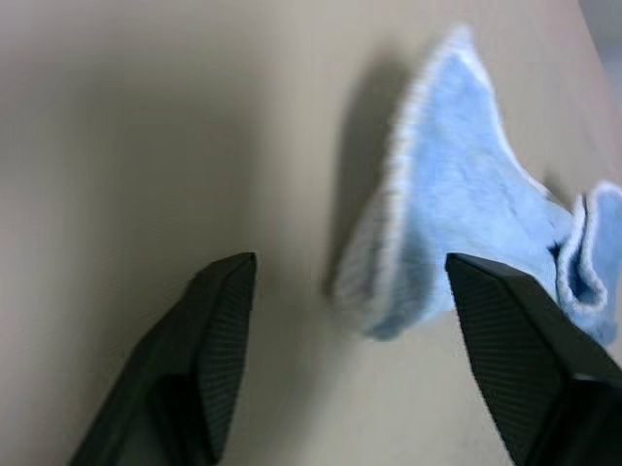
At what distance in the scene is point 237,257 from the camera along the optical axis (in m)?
0.089

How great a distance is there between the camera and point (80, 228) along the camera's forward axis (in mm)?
79

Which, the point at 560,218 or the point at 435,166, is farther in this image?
the point at 560,218

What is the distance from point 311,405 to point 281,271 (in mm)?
39

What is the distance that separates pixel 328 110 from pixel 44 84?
80mm

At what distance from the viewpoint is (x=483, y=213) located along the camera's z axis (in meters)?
0.163

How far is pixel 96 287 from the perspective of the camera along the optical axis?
8.0 centimetres

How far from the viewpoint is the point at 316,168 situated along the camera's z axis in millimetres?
121

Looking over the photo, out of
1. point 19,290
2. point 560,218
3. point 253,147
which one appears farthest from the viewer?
point 560,218

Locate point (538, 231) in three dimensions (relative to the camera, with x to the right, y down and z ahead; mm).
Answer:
(125, -2, 209)

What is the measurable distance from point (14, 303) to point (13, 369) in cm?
1.2

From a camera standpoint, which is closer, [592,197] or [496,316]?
[496,316]

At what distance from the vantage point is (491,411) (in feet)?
0.260

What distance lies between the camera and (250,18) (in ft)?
0.365

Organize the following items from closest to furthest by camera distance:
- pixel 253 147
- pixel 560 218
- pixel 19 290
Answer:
pixel 19 290
pixel 253 147
pixel 560 218

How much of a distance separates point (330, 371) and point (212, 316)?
5.9 centimetres

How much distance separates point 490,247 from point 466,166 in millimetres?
39

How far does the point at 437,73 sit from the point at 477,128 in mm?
39

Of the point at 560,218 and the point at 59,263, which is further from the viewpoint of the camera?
the point at 560,218

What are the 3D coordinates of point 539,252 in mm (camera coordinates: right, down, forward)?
(128, 10, 212)

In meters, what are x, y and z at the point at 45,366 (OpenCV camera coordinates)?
(-0.052, 0.026, 0.073)

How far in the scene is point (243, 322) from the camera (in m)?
0.084

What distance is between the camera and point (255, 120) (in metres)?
0.109
